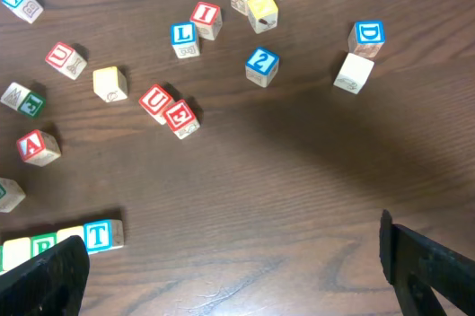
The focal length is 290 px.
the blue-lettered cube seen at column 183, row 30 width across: 33 millimetres
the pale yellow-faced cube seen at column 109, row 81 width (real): 40 millimetres
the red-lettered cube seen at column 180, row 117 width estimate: 29 millimetres
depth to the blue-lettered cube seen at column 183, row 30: 360 millimetres
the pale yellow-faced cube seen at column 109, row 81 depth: 351 millimetres
